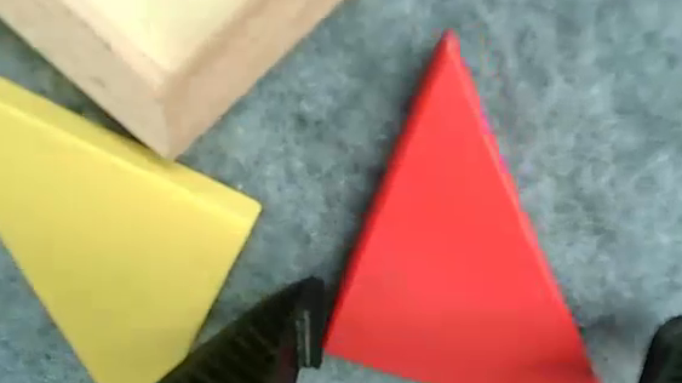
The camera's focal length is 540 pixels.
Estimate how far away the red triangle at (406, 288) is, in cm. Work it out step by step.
True size ≈ 4.3 cm
Opposite edges: (331, 320), (535, 235)
Size in the image = √((535 - 331)² + (320 - 235)²) = 221 px
Depth = focal length × true size / size in the image = 540 × 4.3 / 221 = 10.5 cm
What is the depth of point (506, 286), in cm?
10.5
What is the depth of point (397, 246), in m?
0.102
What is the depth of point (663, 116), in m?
0.098
